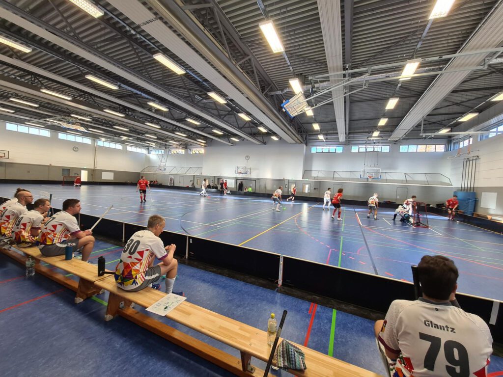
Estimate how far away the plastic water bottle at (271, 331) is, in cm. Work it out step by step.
Opposite edges: (272, 312), (270, 347)
Actual span ≈ 34.5 cm
Span in the image = √((272 - 270)² + (347 - 312)²) = 35 px
Focal length ≈ 200 px
Depth = focal length · actual span / span in the image = 200 · 34.5 / 35 = 197.1 cm
